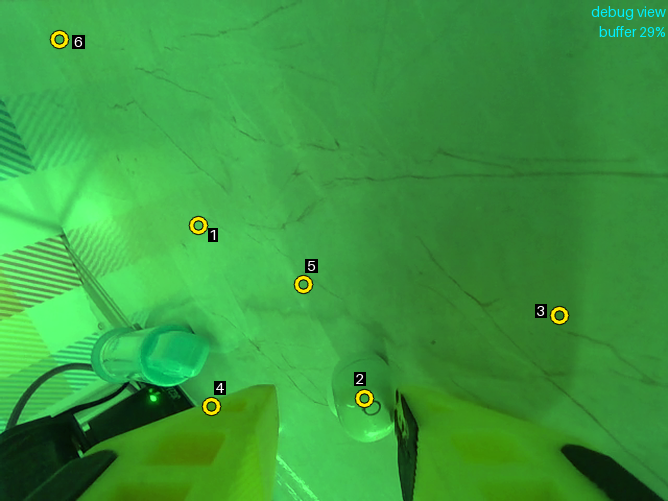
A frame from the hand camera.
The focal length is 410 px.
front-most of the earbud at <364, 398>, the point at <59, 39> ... the earbud at <364, 398>
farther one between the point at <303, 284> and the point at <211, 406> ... the point at <303, 284>
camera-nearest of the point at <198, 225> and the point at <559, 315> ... the point at <559, 315>
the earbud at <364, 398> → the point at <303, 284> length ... 4 cm
